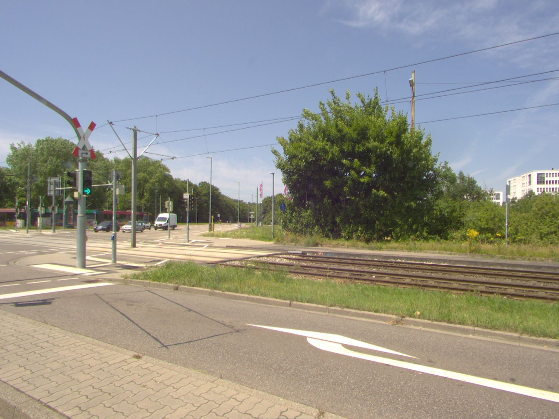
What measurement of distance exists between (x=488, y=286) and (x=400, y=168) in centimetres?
1265

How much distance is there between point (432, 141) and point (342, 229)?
8.10 metres

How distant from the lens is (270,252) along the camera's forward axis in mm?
18436

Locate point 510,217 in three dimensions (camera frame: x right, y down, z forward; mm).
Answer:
(13705, 435, 20221)

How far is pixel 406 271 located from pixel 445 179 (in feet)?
37.5

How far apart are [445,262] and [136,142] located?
1847cm

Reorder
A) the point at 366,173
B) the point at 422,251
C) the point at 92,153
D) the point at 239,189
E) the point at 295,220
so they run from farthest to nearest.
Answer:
the point at 239,189, the point at 295,220, the point at 366,173, the point at 422,251, the point at 92,153

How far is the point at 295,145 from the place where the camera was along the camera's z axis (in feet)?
84.5

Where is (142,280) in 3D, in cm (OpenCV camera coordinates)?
(-343, 173, 861)

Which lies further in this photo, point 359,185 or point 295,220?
point 295,220

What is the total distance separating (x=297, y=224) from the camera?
26.7 meters

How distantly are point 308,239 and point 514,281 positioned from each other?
1456 cm

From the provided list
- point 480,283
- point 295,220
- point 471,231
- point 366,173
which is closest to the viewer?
point 480,283

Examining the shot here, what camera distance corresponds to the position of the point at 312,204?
2622 cm

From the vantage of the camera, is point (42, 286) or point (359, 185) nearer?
point (42, 286)

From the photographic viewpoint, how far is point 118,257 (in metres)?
15.0

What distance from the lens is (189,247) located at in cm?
2190

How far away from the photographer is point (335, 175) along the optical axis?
2573 cm

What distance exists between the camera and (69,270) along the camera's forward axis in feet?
34.9

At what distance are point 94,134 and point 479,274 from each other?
1518cm

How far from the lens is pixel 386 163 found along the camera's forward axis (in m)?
22.0

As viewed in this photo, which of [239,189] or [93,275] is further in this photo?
[239,189]

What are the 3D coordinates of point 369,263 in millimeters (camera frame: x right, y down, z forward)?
(3624, 2093, 13653)
